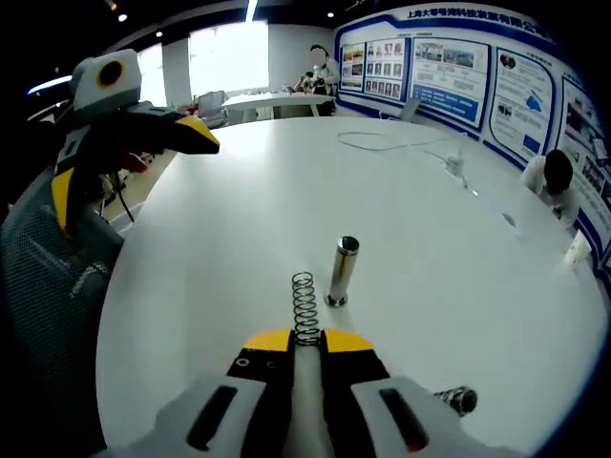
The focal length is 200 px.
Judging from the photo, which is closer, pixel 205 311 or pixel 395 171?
pixel 205 311

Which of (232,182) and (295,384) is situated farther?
(232,182)

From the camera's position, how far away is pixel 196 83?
9.118 feet

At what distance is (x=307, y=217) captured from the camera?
0.692ft

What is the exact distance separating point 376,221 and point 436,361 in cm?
15.1

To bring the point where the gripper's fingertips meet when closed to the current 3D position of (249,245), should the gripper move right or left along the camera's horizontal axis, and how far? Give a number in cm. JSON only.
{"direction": "left", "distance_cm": 5.9}

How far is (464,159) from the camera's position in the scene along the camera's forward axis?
0.45 metres

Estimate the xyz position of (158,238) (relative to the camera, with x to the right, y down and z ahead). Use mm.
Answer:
(-172, 3, 184)

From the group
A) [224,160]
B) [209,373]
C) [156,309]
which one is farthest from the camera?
[224,160]

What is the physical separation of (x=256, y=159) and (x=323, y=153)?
0.12 meters

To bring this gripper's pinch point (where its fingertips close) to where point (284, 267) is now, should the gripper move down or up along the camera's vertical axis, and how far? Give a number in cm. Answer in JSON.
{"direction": "up", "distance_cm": 3.6}

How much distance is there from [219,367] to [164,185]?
12.49 inches

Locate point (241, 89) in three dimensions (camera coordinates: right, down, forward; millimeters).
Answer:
(-1434, -3100, 3236)

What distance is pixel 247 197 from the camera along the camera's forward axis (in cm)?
23.9

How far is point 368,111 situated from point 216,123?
2.58 metres

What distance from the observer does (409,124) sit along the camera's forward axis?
2.479 feet

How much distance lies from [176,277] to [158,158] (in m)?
4.00

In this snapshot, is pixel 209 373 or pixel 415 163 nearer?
pixel 209 373

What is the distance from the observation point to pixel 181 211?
22.0 centimetres

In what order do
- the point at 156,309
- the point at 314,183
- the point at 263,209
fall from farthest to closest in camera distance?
the point at 314,183, the point at 263,209, the point at 156,309

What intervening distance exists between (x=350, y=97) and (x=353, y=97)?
4.47 inches

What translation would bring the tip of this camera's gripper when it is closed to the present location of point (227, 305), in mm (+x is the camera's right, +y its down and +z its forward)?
(-64, -10, 8)

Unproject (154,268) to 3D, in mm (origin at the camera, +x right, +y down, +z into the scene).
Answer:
(-152, 32, 153)

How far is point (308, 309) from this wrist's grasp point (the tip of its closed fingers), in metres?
0.01

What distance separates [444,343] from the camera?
0.354 feet

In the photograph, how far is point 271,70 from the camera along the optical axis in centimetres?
314.9

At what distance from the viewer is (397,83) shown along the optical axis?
2.08 meters
